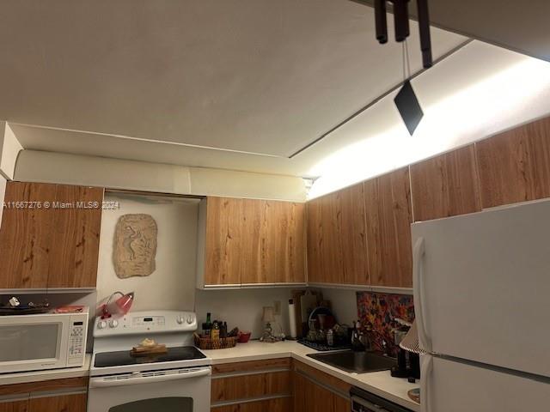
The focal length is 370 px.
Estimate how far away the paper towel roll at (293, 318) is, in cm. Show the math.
Edge pixels: (291, 298), (293, 338)
True size ≈ 36.6 cm
Apparent size = √((293 − 291)² + (338 − 298)²) = 40 px
Depth = focal length × true size ÷ apparent size = 370 × 36.6 ÷ 40 = 338.6 cm
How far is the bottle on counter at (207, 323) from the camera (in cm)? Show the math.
Edge pixels: (209, 312), (206, 334)
True size ≈ 19.4 cm
Apparent size = √((209 − 206)² + (334 − 312)²) = 22 px
Depth = focal length × true size ÷ apparent size = 370 × 19.4 ÷ 22 = 326.3 cm
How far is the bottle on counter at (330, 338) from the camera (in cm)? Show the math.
Edge pixels: (330, 329), (330, 346)
True size ≈ 13.8 cm
Apparent size = 346 − 329 = 17 px
Depth = focal length × true size ÷ apparent size = 370 × 13.8 ÷ 17 = 300.4 cm
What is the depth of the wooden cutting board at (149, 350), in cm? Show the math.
Edge pixels: (130, 352), (167, 349)
True size ≈ 27.4 cm
Apparent size = √((167 − 130)² + (352 − 349)²) = 37 px
Depth = focal length × true size ÷ apparent size = 370 × 27.4 ÷ 37 = 274.0 cm
